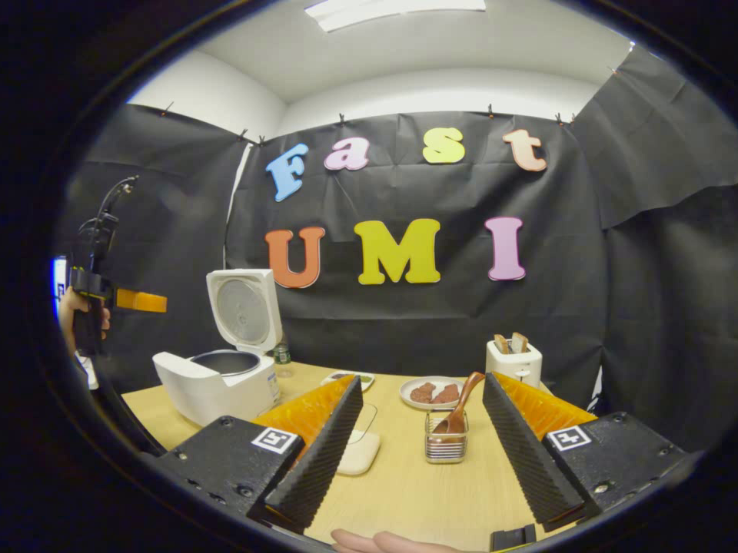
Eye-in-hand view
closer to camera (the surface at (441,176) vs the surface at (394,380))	the surface at (394,380)
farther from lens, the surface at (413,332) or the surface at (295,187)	the surface at (295,187)
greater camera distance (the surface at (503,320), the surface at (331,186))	the surface at (331,186)
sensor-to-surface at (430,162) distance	995 millimeters
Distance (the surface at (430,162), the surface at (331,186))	480 millimeters
